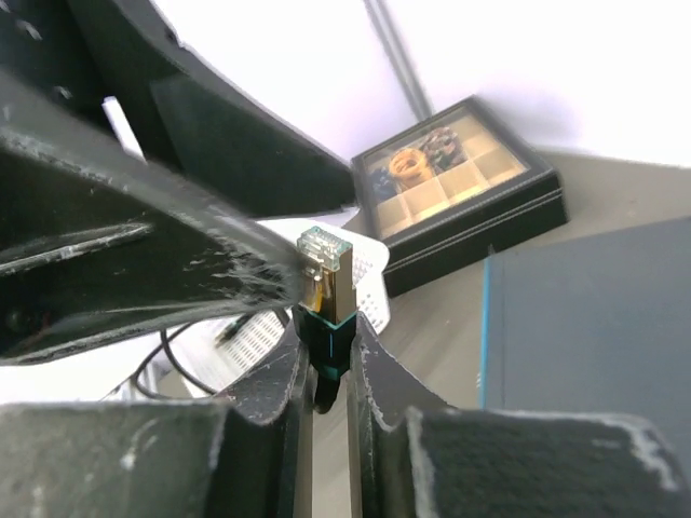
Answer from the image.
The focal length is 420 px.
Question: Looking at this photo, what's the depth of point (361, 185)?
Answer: Its depth is about 70.5 cm.

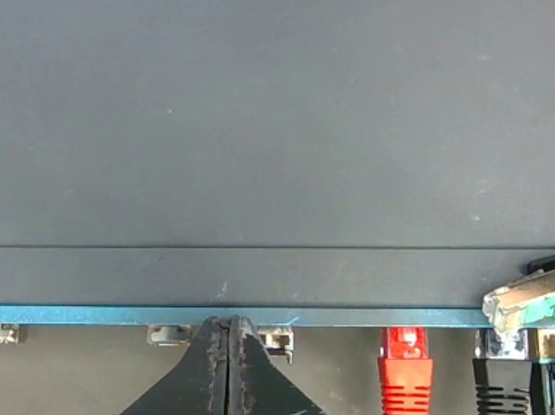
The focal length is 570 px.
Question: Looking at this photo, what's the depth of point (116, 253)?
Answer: Its depth is about 14.8 cm.

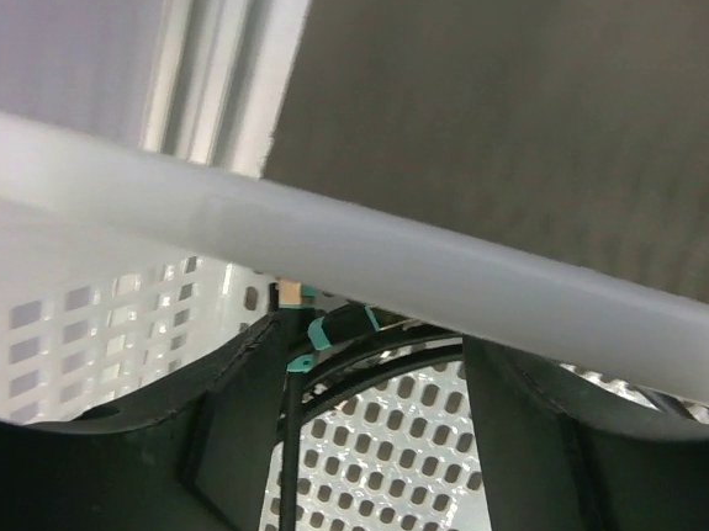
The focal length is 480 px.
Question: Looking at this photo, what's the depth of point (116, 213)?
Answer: Its depth is about 8.3 cm.

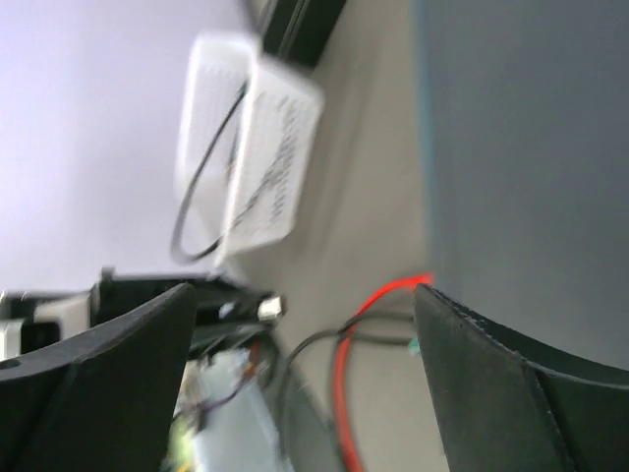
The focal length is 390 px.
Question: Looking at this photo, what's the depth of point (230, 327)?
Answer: Its depth is about 26.7 cm.

